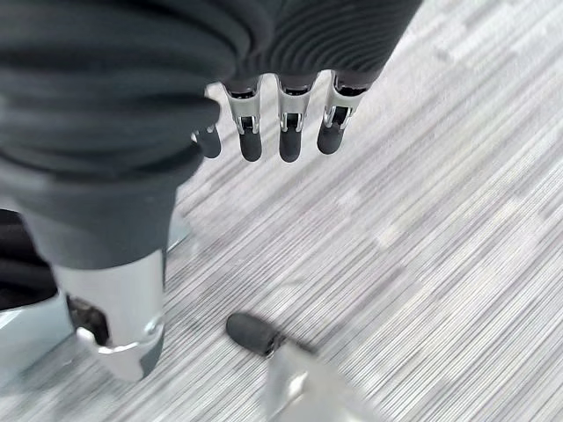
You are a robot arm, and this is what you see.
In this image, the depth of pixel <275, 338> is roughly 50 centimetres.
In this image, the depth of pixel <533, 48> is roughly 63 centimetres.
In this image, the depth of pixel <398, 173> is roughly 58 centimetres.
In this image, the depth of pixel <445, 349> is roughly 48 centimetres.
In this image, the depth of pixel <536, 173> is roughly 54 centimetres.
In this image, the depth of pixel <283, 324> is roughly 51 centimetres.
